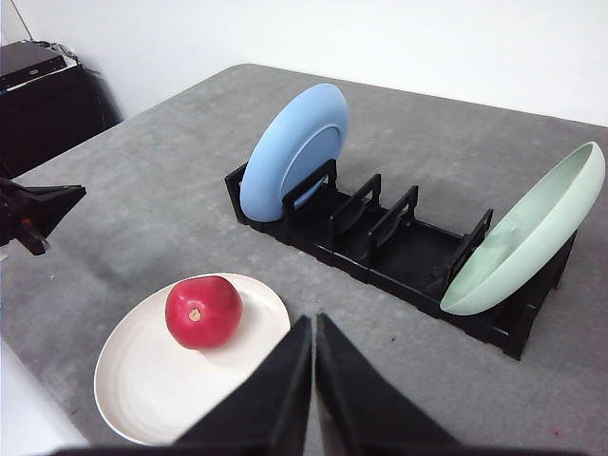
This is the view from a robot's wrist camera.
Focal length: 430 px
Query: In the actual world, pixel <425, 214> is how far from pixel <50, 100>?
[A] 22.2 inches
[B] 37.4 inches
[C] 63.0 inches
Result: C
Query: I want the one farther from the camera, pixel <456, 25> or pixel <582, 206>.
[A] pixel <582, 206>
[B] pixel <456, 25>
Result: B
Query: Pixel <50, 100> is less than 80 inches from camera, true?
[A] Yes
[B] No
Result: A
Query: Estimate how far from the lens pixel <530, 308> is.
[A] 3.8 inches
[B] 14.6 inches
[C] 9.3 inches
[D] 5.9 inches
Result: B
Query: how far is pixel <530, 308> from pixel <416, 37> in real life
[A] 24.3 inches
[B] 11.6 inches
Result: A
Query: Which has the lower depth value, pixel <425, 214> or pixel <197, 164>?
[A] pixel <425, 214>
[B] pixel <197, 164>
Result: A
